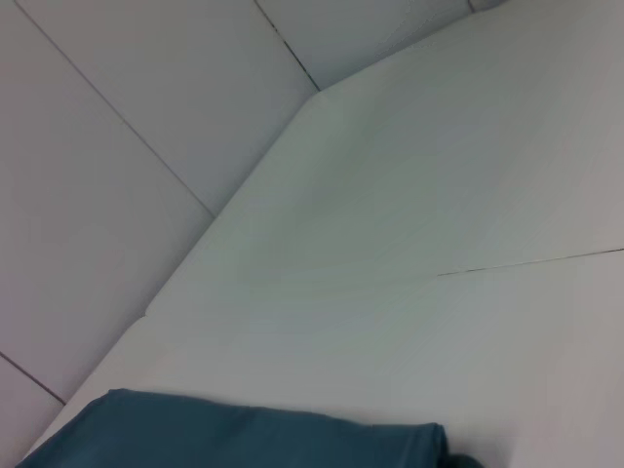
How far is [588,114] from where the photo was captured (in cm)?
52.0

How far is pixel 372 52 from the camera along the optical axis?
1.058 meters

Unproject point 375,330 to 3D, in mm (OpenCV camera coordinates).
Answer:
(48, 77, 483)

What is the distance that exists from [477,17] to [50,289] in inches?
29.09

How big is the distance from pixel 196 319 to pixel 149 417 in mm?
161

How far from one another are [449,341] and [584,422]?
0.391 feet

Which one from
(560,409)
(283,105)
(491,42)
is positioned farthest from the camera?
(283,105)

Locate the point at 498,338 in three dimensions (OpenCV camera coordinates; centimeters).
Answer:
(11.9, 6.7, 39.1)

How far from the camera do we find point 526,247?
0.441 meters

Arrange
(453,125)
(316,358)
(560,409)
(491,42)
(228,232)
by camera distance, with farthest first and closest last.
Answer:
1. (228,232)
2. (491,42)
3. (453,125)
4. (316,358)
5. (560,409)

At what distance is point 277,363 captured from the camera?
1.784 ft

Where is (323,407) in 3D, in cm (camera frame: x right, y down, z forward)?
(0.4, 13.1, 45.4)

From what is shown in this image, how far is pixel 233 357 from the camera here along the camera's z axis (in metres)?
0.607

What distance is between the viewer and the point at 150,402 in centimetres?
63.3

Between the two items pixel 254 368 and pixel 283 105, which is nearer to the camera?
pixel 254 368

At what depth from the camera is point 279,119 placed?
3.711ft

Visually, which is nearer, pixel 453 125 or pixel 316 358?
pixel 316 358

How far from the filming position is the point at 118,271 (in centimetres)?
89.7

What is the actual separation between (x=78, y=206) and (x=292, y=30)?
20.12 inches

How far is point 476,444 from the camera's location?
0.342m

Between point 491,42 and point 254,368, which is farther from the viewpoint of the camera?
point 491,42

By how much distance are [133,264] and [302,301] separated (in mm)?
414

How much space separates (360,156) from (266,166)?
0.290 meters
